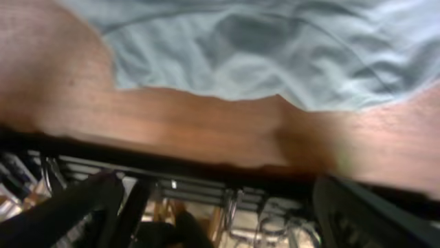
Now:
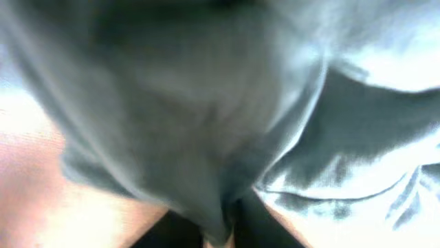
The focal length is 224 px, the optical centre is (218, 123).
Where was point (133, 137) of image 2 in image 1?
out of view
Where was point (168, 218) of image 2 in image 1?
on the gripper
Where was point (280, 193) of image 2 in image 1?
out of view
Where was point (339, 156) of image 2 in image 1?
out of view
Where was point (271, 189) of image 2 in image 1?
out of view
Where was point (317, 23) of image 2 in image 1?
out of view
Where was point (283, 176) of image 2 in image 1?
out of view
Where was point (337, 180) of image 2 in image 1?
out of view
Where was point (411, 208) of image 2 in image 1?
out of view
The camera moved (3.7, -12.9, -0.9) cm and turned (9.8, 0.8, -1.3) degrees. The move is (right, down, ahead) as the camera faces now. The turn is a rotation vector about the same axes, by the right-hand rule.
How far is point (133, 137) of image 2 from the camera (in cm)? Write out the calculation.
Same point in image 1: out of view, so can't triangulate
Depth by eye ≈ 11.6 cm
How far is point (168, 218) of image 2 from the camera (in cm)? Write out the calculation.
Same point in image 1: it moves with the camera, so can't triangulate
Depth by eye ≈ 6.2 cm
